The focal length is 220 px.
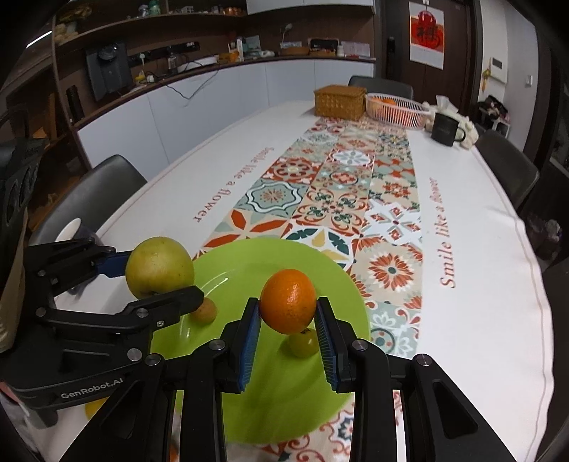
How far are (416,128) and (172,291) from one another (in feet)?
2.695

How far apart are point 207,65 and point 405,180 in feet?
4.265

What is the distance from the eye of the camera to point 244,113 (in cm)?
138.6

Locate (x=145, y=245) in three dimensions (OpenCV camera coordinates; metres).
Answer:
(-0.091, 0.001, 0.120)

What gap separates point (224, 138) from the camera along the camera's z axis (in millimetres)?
576

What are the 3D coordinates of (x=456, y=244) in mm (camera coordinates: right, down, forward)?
(251, 0, 257)

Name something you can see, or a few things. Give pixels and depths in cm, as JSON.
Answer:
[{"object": "green plate", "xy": [281, 391], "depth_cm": 15.9}]

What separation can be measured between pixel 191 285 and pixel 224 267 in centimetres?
10.4

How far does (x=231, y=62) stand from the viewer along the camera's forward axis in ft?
3.642

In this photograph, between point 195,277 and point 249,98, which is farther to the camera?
point 249,98

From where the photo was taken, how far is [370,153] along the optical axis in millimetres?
449

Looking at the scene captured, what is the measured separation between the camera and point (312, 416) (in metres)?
0.133

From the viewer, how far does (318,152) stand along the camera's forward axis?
1.490 feet

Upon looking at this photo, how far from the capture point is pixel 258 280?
9.37 inches

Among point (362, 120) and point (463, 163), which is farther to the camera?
point (362, 120)

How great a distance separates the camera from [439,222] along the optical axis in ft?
0.947

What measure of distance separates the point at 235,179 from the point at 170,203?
0.135 m

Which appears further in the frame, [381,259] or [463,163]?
[463,163]
